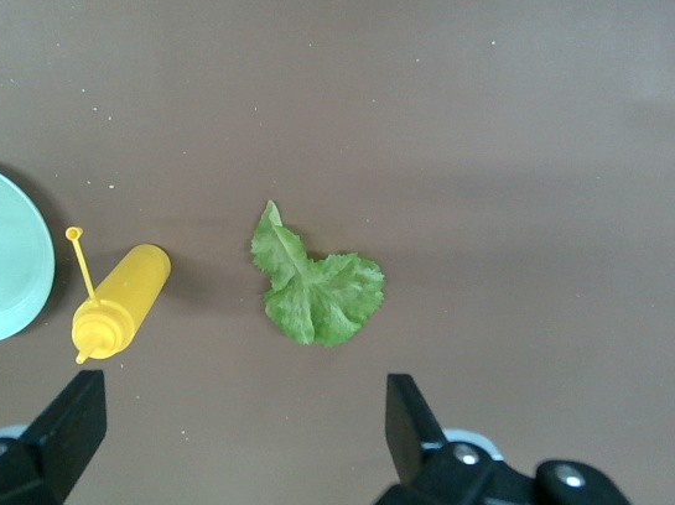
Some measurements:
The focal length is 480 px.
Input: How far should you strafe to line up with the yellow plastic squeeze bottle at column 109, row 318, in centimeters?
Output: About 11.5 cm left.
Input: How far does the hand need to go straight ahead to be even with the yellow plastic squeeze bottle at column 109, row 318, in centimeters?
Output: I'd say 18.7 cm.
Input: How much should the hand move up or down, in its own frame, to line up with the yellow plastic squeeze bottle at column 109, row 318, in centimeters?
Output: Shift 4.3 cm down.
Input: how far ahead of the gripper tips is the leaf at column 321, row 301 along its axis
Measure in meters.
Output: About 0.331 m along the axis.
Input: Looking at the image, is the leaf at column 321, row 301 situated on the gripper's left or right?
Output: Pretty sure it's right.
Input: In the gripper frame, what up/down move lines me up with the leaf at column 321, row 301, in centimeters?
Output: Move 7.5 cm down.
